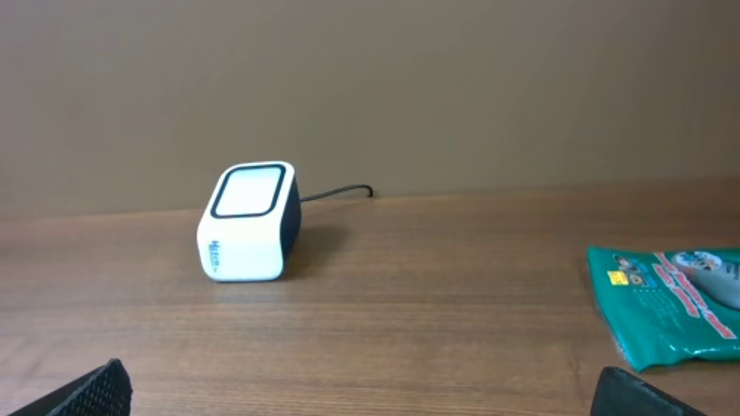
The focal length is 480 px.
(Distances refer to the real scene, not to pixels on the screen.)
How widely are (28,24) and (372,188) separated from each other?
485 millimetres

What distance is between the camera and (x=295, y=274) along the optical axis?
0.501m

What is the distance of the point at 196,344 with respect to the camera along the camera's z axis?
1.364ft

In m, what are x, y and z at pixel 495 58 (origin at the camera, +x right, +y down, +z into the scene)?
(0.141, -0.169, 0.547)

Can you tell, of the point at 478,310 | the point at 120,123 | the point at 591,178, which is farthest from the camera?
the point at 120,123

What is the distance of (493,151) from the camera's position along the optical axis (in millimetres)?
597

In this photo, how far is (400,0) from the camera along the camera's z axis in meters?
0.533

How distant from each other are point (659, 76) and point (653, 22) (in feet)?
0.191

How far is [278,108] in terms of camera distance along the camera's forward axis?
609 mm

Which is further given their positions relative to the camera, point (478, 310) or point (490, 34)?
point (490, 34)

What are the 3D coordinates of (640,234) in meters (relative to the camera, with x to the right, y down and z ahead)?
(0.272, 0.027, 0.486)

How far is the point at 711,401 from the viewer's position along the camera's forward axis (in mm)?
299

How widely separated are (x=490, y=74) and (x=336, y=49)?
7.14 inches

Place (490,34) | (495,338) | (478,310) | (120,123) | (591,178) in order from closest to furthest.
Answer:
(495,338)
(478,310)
(490,34)
(591,178)
(120,123)

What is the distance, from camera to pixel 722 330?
334 mm

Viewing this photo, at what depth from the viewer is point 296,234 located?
21.70 inches

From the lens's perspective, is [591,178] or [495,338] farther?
[591,178]

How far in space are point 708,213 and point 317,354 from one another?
429 mm

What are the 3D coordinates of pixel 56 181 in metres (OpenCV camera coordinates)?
(-0.468, -0.040, 0.705)

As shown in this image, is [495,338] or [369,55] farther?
[369,55]

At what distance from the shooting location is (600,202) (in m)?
0.559

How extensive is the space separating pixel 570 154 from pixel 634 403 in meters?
0.550

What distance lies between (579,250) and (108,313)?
0.474 meters
